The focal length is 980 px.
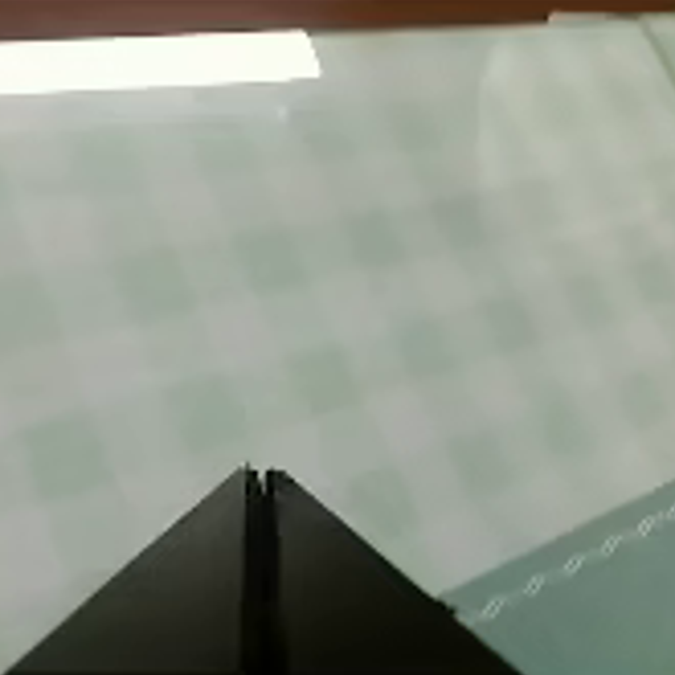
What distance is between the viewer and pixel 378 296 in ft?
1.880

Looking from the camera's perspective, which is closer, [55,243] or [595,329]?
[55,243]

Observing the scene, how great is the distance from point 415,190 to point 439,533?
8.59 inches

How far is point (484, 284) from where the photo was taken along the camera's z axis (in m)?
0.619

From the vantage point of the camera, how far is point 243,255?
21.12 inches

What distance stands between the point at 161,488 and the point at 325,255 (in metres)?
0.175

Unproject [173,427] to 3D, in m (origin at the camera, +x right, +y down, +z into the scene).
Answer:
(-0.080, 0.044, 0.476)

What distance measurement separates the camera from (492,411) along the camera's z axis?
0.581 m

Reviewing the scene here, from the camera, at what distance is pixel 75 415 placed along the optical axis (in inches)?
17.86

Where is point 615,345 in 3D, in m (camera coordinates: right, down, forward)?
(0.182, 0.005, 0.655)

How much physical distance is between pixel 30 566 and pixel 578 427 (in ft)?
1.124

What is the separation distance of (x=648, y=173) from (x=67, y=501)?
1.683 feet

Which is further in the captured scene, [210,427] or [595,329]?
[595,329]

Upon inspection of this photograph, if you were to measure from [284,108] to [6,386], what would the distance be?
0.246 meters

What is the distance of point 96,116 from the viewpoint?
0.520m

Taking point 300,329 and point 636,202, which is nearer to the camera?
point 300,329

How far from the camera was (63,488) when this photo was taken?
43.7cm

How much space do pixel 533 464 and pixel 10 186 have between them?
0.330 m

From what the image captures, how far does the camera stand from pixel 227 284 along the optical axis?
0.524 meters

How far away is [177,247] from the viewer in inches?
20.34

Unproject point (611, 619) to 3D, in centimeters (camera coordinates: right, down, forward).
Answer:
(15.5, 16.0, 56.3)
